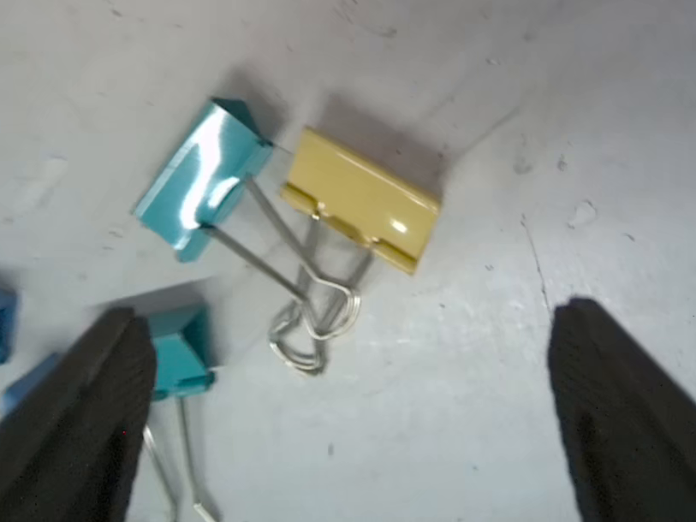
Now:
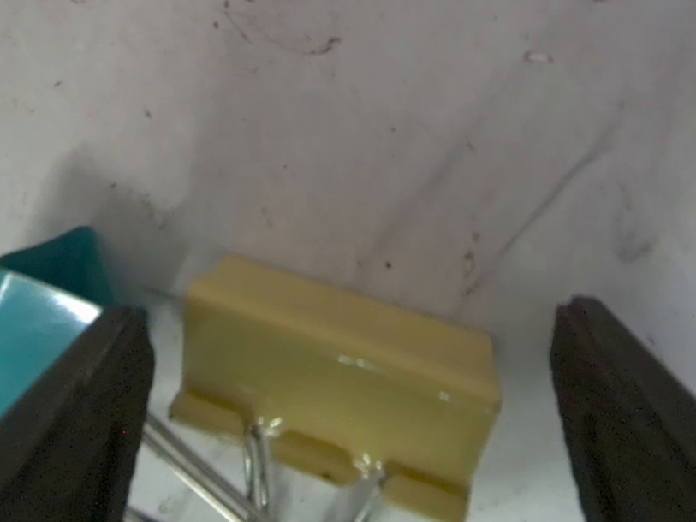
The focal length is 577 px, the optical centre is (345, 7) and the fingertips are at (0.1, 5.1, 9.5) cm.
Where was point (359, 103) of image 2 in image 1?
[400, 66]
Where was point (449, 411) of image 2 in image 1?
[414, 216]
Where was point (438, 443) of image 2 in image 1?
[406, 234]
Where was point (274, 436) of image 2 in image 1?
[325, 217]
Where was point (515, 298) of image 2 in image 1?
[460, 181]
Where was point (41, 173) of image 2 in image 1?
[224, 68]
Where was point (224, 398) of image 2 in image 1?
[305, 191]
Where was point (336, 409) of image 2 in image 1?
[358, 207]
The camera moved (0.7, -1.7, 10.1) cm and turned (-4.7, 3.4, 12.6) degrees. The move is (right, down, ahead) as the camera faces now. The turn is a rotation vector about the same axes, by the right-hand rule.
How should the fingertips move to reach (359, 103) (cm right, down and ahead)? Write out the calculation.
In image 1: (400, 66)
Lens distortion: small
With the camera's turn undone = (400, 66) rotated by (4.7, -3.4, -12.6) degrees = (372, 9)
Shift in y = 9 − 103 = -94 px
Pixels from centre = 9 − 7 = 2 px
Depth = (focal length × move down − pixels from centre × move ahead) / shift = (577 × (-1.7) − 2 × 10.1) / (-94) = (-980.9 − 20.2) / (-94) = -1001.1 / (-94) = 10.7 cm
Right of the camera ≈ 0.2 cm
Down from the camera ≈ 1.6 cm
From the fingertips = (right, down, depth) − fingertips = (0.2, 1.6, 10.7) − (0.1, 5.1, 9.5) = (0.1, -3.5, 1.2) cm
Between the fingers? no
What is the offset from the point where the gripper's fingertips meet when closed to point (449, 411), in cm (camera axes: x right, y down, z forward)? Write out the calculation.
In image 1: (414, 216)
Lens distortion: small
With the camera's turn undone = (414, 216) rotated by (4.7, -3.4, -12.6) degrees = (416, 147)
Shift in y = 147 − 411 = -264 px
Pixels from centre = 147 − 7 = 140 px
Depth = (focal length × move down − pixels from centre × move ahead) / shift = (577 × (-1.7) − 140 × 10.1) / (-264) = (-980.9 − 1414) / (-264) = -2394.9 / (-264) = 9.1 cm
Right of the camera ≈ 1.6 cm
Down from the camera ≈ 5.9 cm
From the fingertips = (right, down, depth) − fingertips = (1.6, 5.9, 9.1) − (0.1, 5.1, 9.5) = (1.5, 0.8, -0.4) cm
Between the fingers? yes
